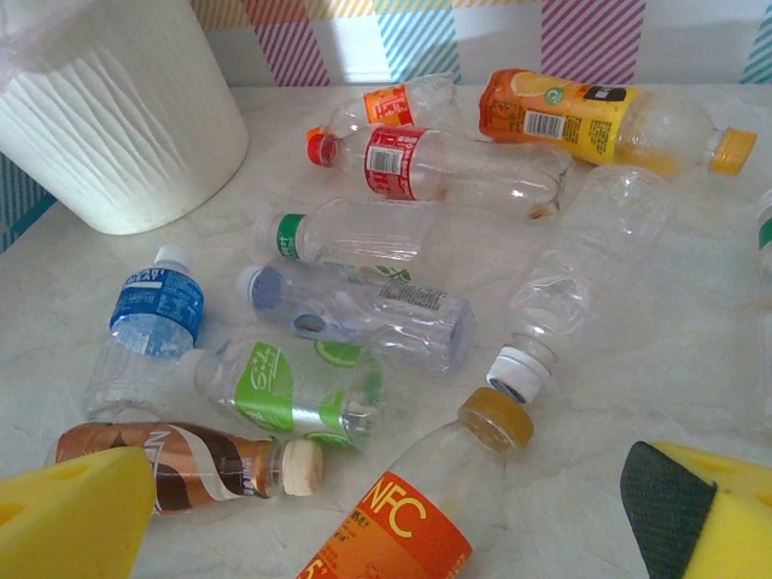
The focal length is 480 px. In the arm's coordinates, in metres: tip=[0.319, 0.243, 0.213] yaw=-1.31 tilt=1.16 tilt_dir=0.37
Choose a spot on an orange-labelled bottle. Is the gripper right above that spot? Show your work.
Orange-labelled bottle: pixel (411, 532)
Going straight down, the gripper lands: below the picture
Error right in the picture ≈ -0.023 m
Error up in the picture ≈ 0.020 m
Picture right, in the arm's axes = (cos(yaw), sin(yaw)) = (cos(-1.31), sin(-1.31)) = (0.258, -0.966)
Picture up, in the arm's axes = (-sin(yaw), cos(yaw)) = (0.966, 0.258)
Move = error right × picture right + error up × picture up = -0.023 × (0.258, -0.966) + 0.020 × (0.966, 0.258) = (0.013, 0.027) m
New position = tip + move = (0.319, 0.243) + (0.013, 0.027) = (0.332, 0.270) m
Length of the move = √(0.013² + 0.027²) = 0.030 m
Lined up (within 0.02 m)? 0.030 ≥ 0.02, so no
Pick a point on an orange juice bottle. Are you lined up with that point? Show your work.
Orange juice bottle: pixel (591, 115)
Going straight down, the gripper lands: below the picture
Error right in the picture ≈ 0.131 m
Error up in the picture ≈ 0.301 m
Picture right, in the arm's axes = (cos(yaw), sin(yaw)) = (cos(-1.31), sin(-1.31)) = (0.258, -0.966)
Picture up, in the arm's axes = (-sin(yaw), cos(yaw)) = (0.966, 0.258)
Move = error right × picture right + error up × picture up = 0.131 × (0.258, -0.966) + 0.301 × (0.966, 0.258) = (0.325, -0.049) m
New position = tip + move = (0.319, 0.243) + (0.325, -0.049) = (0.644, 0.194) m
Length of the move = √(0.325² + (-0.049)²) = 0.329 m
Lined up (within 0.02 m)? 0.329 ≥ 0.02, so no
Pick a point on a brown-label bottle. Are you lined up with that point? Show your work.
Brown-label bottle: pixel (180, 466)
Going straight down, the gripper lands: below the picture
Error right in the picture ≈ -0.160 m
Error up in the picture ≈ 0.064 m
Picture right, in the arm's axes = (cos(yaw), sin(yaw)) = (cos(-1.31), sin(-1.31)) = (0.258, -0.966)
Picture up, in the arm's axes = (-sin(yaw), cos(yaw)) = (0.966, 0.258)
Move = error right × picture right + error up × picture up = -0.160 × (0.258, -0.966) + 0.064 × (0.966, 0.258) = (0.021, 0.171) m
New position = tip + move = (0.319, 0.243) + (0.021, 0.171) = (0.340, 0.414) m
Length of the move = √(0.021² + 0.171²) = 0.172 m
Lined up (within 0.02 m)? 0.172 ≥ 0.02, so no
